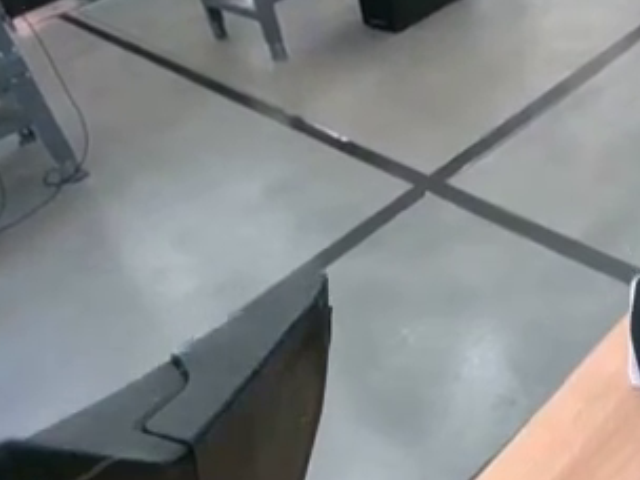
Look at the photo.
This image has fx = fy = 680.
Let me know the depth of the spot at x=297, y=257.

Roughly 2130 mm.

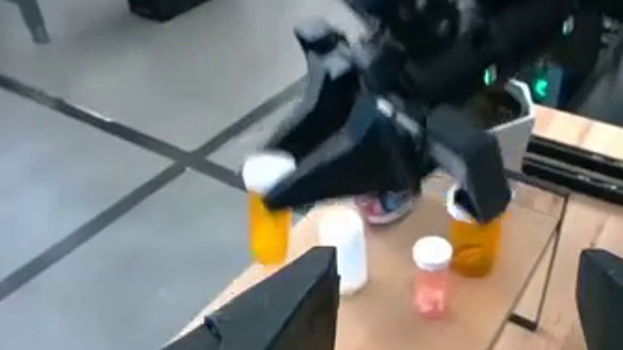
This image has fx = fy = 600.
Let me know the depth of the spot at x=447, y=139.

Roughly 300 mm.

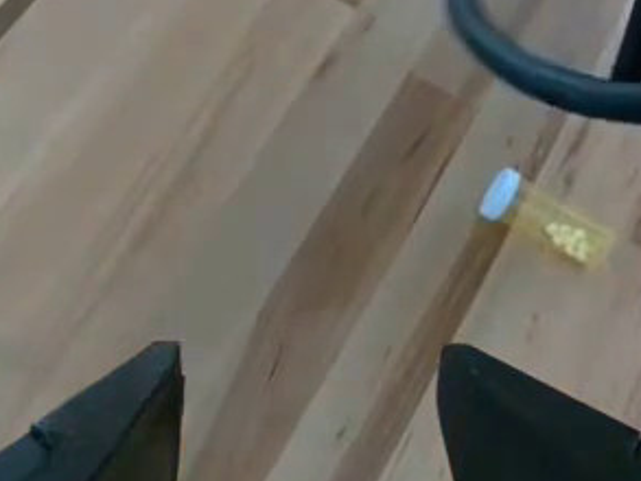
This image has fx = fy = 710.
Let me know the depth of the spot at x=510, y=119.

Roughly 399 mm.

